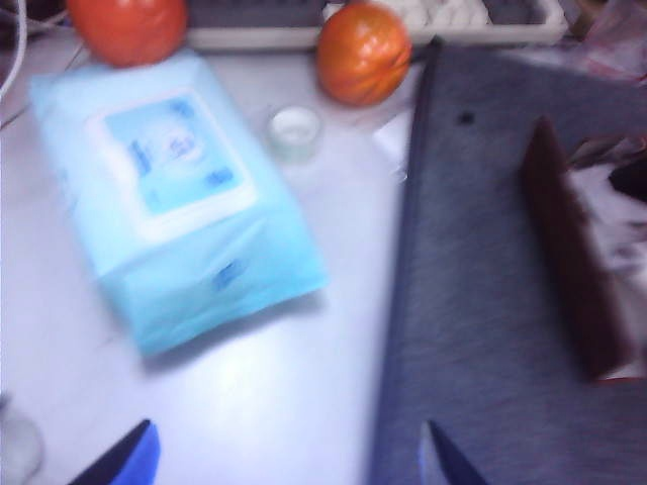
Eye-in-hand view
Say how far the spot at <572, 414> is from the spot at <433, 259>. Use cm. Digits only.

11.8

Quick one: depth of the case seen at <571, 263>? Use cm. Digits only.

28.3

Say the depth of the spot at <152, 213>. Use cm. Digits only.

26.8

